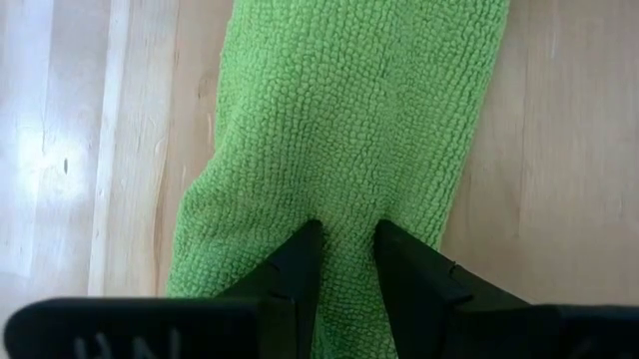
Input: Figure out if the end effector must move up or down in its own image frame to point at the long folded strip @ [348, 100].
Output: up
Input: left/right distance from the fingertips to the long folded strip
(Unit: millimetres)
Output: 2 millimeters left
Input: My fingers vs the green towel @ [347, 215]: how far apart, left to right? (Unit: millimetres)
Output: 2 millimeters left
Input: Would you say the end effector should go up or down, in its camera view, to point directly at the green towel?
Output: up
